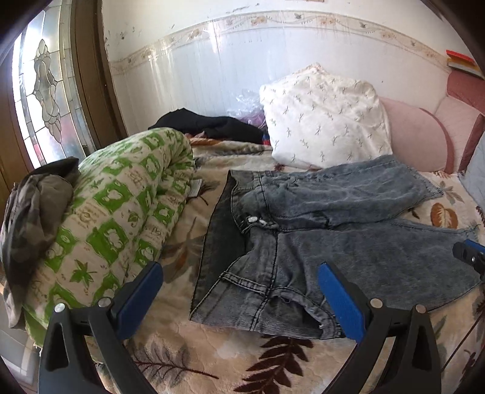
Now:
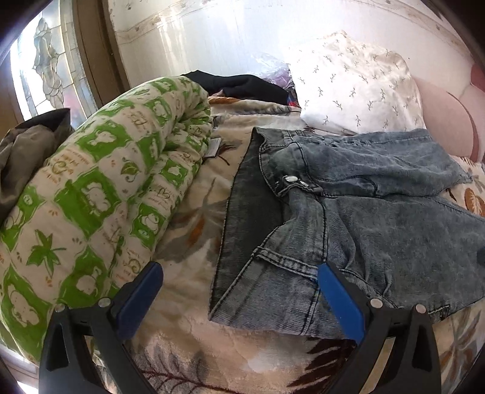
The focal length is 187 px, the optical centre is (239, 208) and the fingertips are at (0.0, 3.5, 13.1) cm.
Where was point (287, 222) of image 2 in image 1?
[248, 252]
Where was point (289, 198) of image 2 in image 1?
[250, 234]
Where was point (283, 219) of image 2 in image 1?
[245, 250]
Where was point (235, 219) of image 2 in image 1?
[210, 251]
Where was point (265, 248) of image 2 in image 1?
[228, 272]
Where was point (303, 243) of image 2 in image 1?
[256, 268]
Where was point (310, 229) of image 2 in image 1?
[263, 258]
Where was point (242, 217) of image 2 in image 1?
[215, 249]
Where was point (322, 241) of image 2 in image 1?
[272, 267]
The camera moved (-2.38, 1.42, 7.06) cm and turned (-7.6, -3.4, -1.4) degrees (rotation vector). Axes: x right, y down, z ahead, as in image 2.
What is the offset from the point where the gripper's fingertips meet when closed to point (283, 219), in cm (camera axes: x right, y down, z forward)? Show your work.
Same point in image 1: (245, 250)
Lens distortion: small
Corrected for the turn = (245, 250) rotated by (7.6, 3.4, 1.4) degrees = (255, 225)
Disparity in x = 255 - 283 = -28 px
Pixels from centre = 255 - 239 = 16 px
Depth = (focal length × move right - pixels from centre × move ahead) / disparity = (187 × (-2.38) - 16 × 7.06) / (-28) = (-445.06 - 112.96) / (-28) = -558.02 / (-28) = 19.9 cm
Right of the camera = (x - centre x) × depth / focal length = (283 - 239) × 19.9 / 187 = 4.7 cm
Down from the camera = (y - centre y) × depth / focal length = (219 - 208) × 19.9 / 187 = 1.2 cm
Offset = (right, down, depth) - fingertips = (4.7, 1.2, 19.9) - (0.0, 3.5, 13.1) = (4.7, -2.3, 6.8) cm
If I closed now, would that point be between the fingertips? no
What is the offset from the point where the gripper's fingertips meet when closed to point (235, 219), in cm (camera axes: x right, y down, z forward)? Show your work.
Same point in image 1: (210, 251)
Lens distortion: too large to triangulate
Depth by eye ≈ 20.4 cm
Right of the camera = (x - centre x) × depth / focal length = (235 - 239) × 20.4 / 187 = -0.4 cm
Down from the camera = (y - centre y) × depth / focal length = (219 - 208) × 20.4 / 187 = 1.2 cm
Offset = (right, down, depth) - fingertips = (-0.4, 1.2, 20.4) - (0.0, 3.5, 13.1) = (-0.4, -2.3, 7.3) cm
If I closed now, would that point be between the fingertips? no
